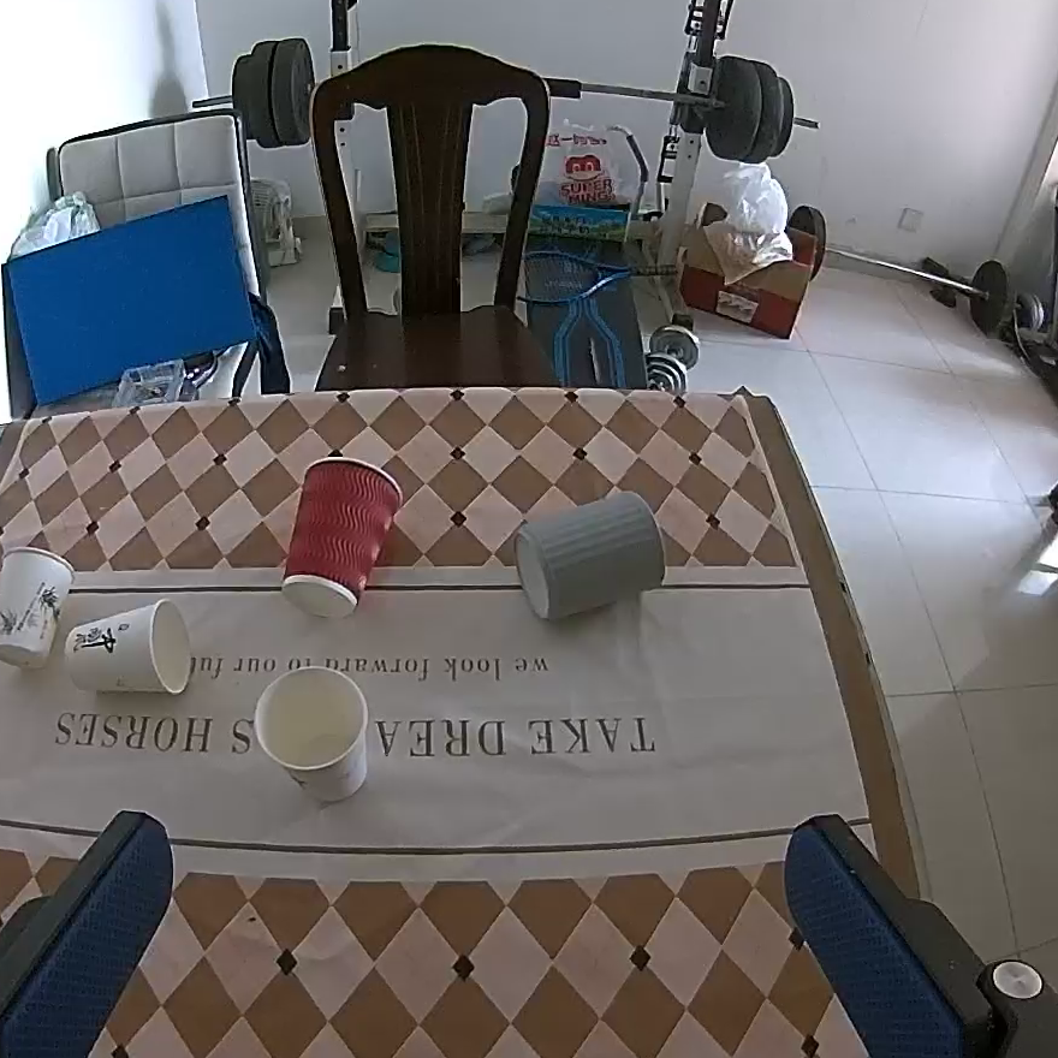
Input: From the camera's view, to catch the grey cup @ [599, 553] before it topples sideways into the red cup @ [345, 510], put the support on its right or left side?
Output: Left.
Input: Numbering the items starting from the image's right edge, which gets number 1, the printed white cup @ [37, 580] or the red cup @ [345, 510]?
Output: The red cup.
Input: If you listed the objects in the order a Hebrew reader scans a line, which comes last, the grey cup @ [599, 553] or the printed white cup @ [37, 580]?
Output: The printed white cup.
